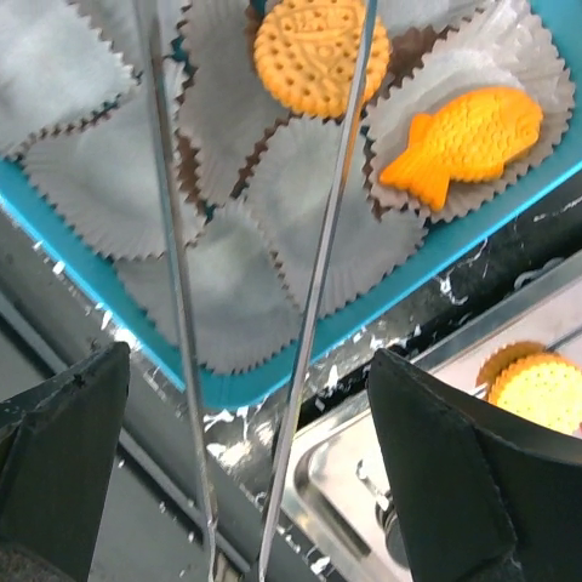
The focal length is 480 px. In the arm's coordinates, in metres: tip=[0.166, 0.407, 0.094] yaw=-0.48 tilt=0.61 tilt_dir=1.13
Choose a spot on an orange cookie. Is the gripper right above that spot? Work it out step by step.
Orange cookie: at (308, 39)
Going straight down, the gripper lands at: (249, 307)
Gap right in the picture ≈ 0.022 m
Gap up in the picture ≈ 0.102 m
Picture right, in the arm's axes = (cos(yaw), sin(yaw)) = (cos(-0.48), sin(-0.48)) = (0.887, -0.462)
Picture up, in the arm's axes = (-sin(yaw), cos(yaw)) = (0.462, 0.887)
Move = gap right × picture right + gap up × picture up = 0.022 × (0.887, -0.462) + 0.102 × (0.462, 0.887) = (0.067, 0.080) m
Target = tip + move = (0.166, 0.407) + (0.067, 0.080) = (0.233, 0.487) m
Length of the move = √(0.067² + 0.080²) = 0.104 m
Lined up (within 0.02 m)? 0.104 ≥ 0.02, so no
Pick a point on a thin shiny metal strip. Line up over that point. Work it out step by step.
Thin shiny metal strip: at (351, 121)
Going straight down, the gripper lands at: (249, 307)
Gap right in the picture ≈ 0.037 m
Gap up in the picture ≈ 0.072 m
Picture right, in the arm's axes = (cos(yaw), sin(yaw)) = (cos(-0.48), sin(-0.48)) = (0.887, -0.462)
Picture up, in the arm's axes = (-sin(yaw), cos(yaw)) = (0.462, 0.887)
Move = gap right × picture right + gap up × picture up = 0.037 × (0.887, -0.462) + 0.072 × (0.462, 0.887) = (0.066, 0.047) m
Target = tip + move = (0.166, 0.407) + (0.066, 0.047) = (0.232, 0.454) m
Length of the move = √(0.066² + 0.047²) = 0.081 m
Lined up before moving (within 0.02 m)? 0.081 ≥ 0.02, so no
